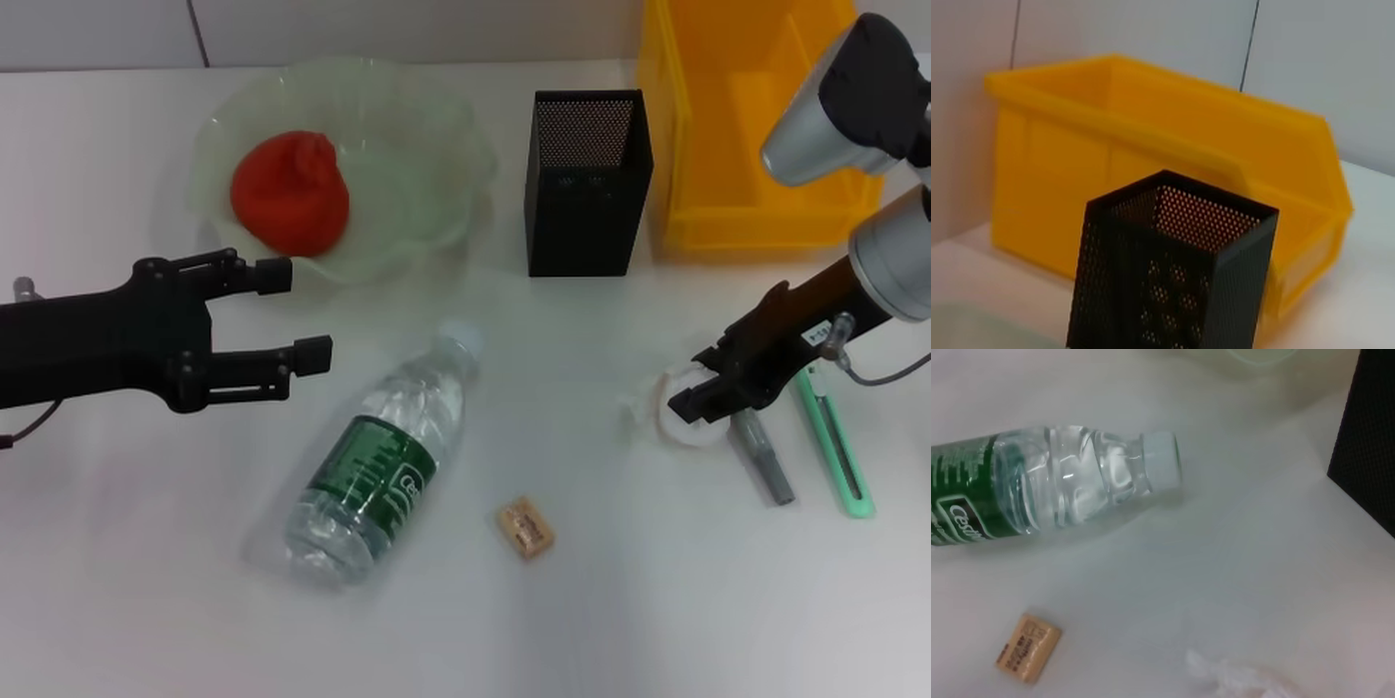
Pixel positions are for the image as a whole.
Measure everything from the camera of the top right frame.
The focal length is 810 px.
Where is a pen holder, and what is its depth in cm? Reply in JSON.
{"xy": [1171, 297], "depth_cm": 36.8}
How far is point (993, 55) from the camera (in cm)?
53.2
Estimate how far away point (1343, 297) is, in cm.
58.0
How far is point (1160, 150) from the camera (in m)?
0.47
